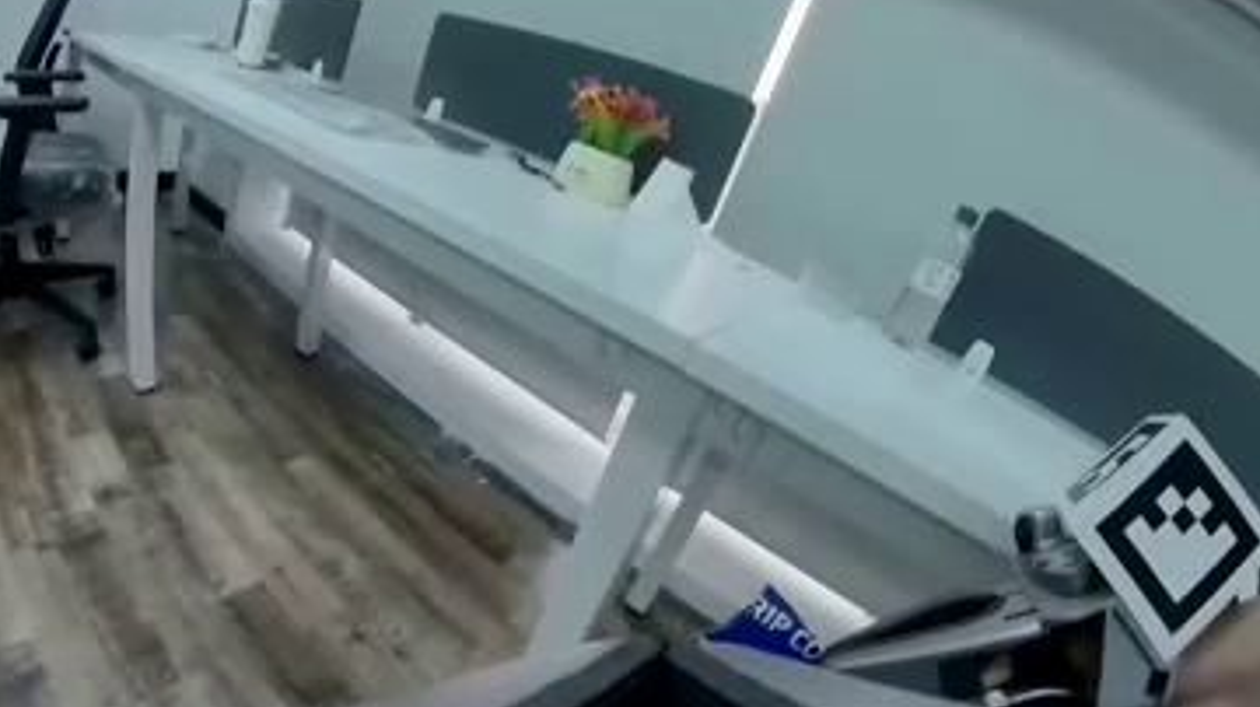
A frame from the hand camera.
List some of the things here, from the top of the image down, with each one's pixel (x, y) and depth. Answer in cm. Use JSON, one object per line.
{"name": "dark gray desk divider", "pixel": [505, 82], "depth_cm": 98.1}
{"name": "clear plastic bottle", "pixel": [932, 281], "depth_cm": 68.0}
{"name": "blue package", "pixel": [771, 624], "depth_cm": 22.8}

